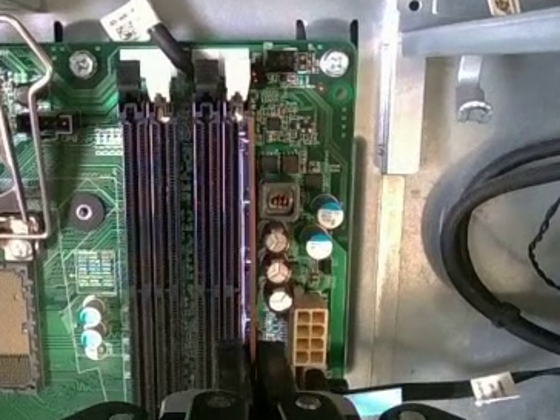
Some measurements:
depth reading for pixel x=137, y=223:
17.7 cm
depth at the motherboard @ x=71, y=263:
18.2 cm
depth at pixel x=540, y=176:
19.3 cm
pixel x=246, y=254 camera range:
17.8 cm
